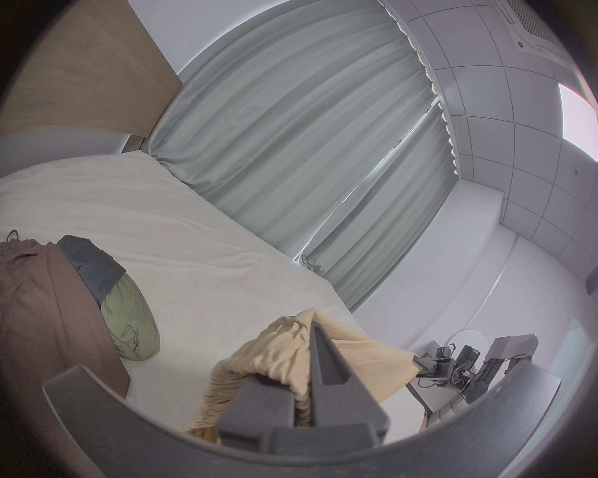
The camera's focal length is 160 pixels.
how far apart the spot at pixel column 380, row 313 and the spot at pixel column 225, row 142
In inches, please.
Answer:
approx. 95.9in
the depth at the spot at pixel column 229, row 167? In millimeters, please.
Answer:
approx. 936mm
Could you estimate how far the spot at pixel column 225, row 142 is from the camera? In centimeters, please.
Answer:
approx. 87.2cm
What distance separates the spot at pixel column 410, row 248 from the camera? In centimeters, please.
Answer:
approx. 198.5cm
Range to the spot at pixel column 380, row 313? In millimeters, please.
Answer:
approx. 1886mm
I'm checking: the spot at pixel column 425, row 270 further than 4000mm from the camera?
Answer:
no
